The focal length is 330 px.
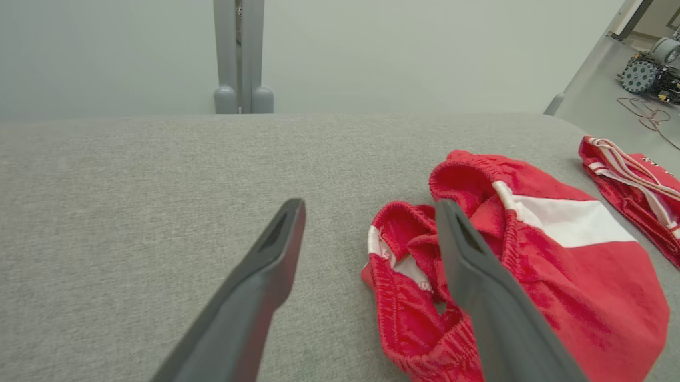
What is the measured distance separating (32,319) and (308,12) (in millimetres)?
574

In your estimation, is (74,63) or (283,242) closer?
(283,242)

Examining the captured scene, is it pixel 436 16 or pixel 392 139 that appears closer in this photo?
pixel 392 139

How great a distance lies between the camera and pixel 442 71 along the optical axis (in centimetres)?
77.8

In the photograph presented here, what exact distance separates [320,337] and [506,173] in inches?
5.94

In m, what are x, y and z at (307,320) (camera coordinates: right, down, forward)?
(-0.019, 0.079, 0.200)

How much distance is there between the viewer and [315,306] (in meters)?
0.206

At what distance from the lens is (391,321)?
18.0 cm

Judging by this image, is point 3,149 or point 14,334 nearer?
point 14,334

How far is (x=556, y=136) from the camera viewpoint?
47.9 centimetres

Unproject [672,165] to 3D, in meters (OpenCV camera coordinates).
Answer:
(1.612, -0.124, 1.426)

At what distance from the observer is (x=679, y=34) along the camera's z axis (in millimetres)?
1986

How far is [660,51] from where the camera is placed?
6.390ft

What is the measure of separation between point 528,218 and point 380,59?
59.1 centimetres

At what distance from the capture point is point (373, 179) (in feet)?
1.008

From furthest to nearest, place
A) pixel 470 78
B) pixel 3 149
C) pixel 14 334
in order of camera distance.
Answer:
pixel 470 78 → pixel 3 149 → pixel 14 334

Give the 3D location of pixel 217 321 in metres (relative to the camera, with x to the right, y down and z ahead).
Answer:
(-0.024, 0.026, 0.066)

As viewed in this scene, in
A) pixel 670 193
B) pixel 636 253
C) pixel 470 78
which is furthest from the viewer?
pixel 470 78

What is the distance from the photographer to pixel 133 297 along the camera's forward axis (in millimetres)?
192

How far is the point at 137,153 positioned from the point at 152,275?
0.131 m

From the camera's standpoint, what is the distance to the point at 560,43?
84.4cm

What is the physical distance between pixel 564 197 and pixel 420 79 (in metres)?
0.625

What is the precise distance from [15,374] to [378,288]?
0.188 metres
